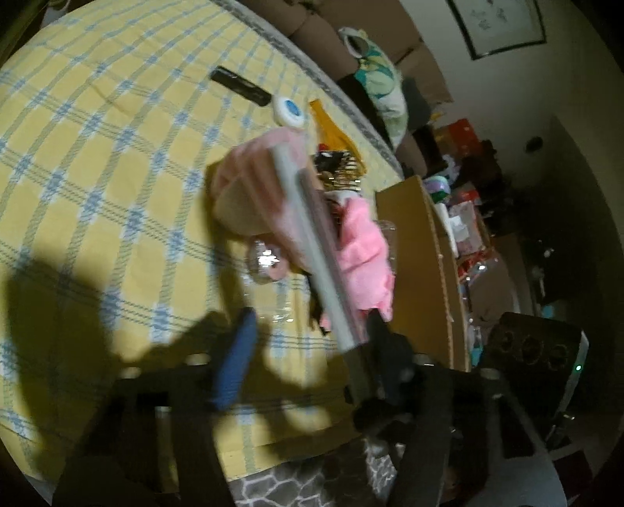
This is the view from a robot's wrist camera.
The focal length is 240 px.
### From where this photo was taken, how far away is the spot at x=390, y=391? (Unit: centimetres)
7.4 centimetres

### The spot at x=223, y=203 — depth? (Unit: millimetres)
143 millimetres

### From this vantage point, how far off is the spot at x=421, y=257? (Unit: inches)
12.4 inches

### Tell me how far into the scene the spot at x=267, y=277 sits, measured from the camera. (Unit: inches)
6.5 inches

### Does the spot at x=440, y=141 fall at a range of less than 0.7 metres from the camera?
No

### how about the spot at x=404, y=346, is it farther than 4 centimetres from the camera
Yes

